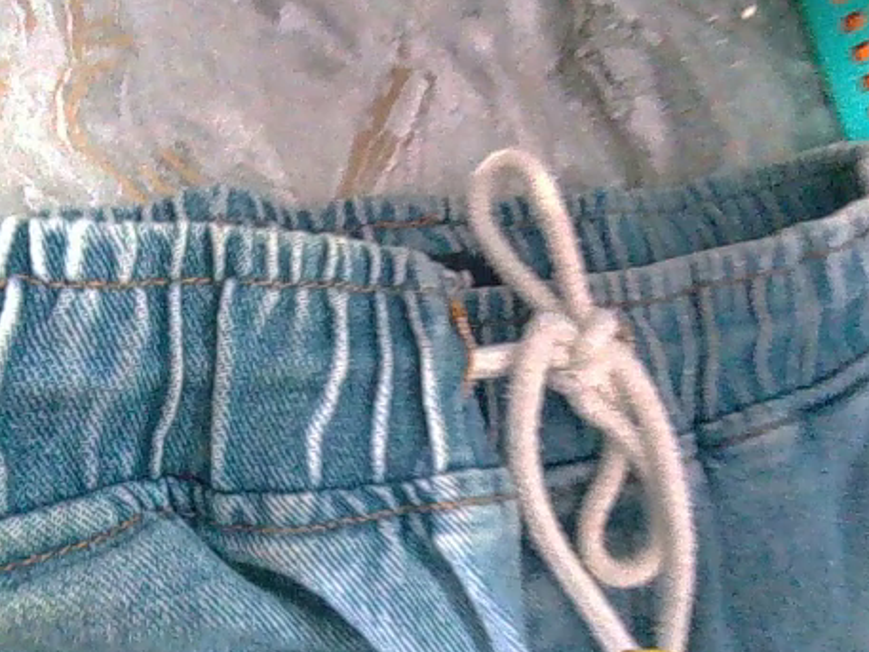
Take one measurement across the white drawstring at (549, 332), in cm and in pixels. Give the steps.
Actual span ≈ 11.4 cm
Opposite edges: (489, 156), (636, 586)
Span in pixels = √((636 - 489)² + (586 - 156)²) = 454 px
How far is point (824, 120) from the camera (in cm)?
27.5
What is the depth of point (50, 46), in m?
0.152
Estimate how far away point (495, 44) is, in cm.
20.7
